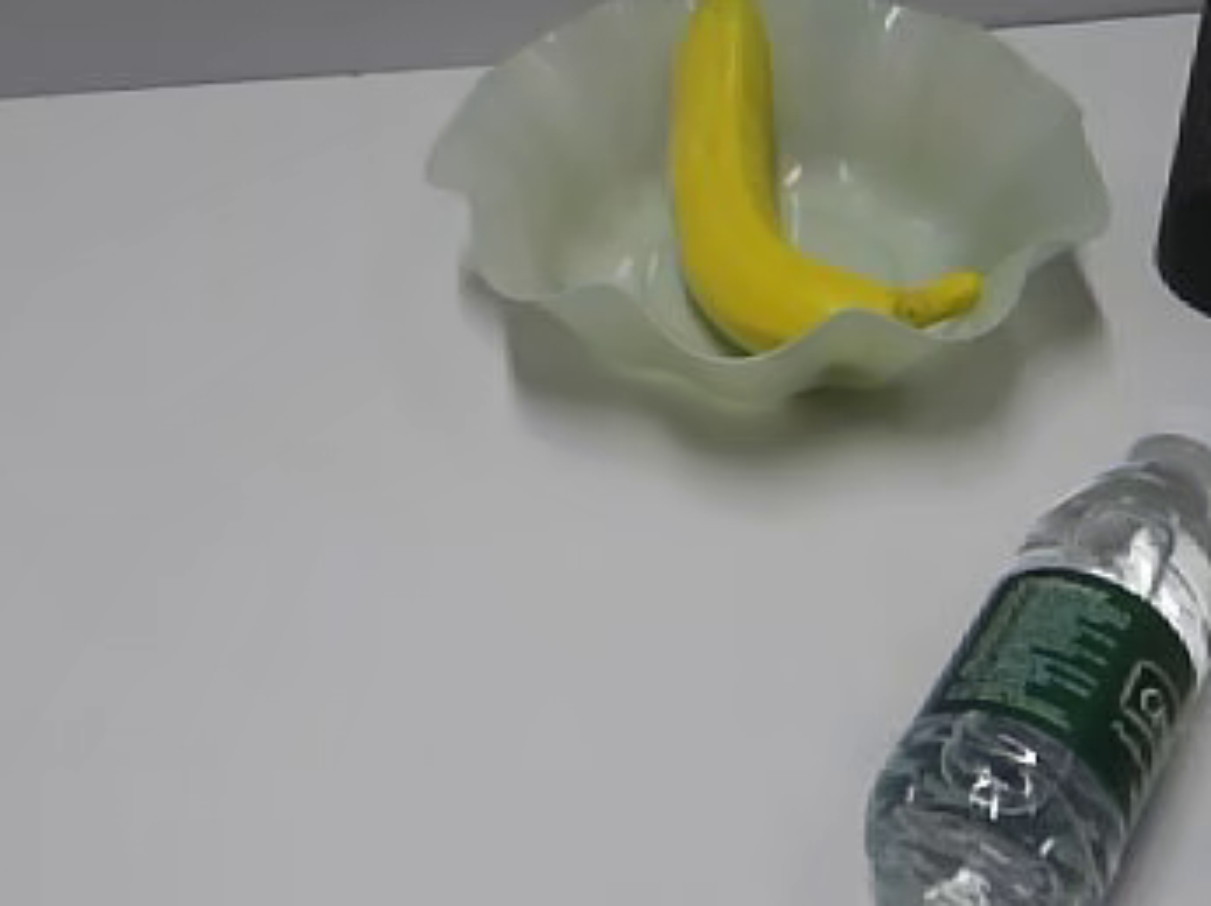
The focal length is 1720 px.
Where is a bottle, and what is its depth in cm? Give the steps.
Position in the image: (1013, 792)
Endpoints: (966, 634), (1169, 735)
Span in pixels = sqrt((1169 - 966)**2 + (735 - 634)**2) = 227 px
Real span ~ 5.4 cm
Depth = focal length * real span / span in pixels = 1720 * 5.4 / 227 = 40.9 cm
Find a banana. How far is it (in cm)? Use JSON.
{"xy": [754, 285], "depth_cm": 53.6}
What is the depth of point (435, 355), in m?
0.556
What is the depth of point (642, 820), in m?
0.432
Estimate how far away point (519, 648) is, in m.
0.470
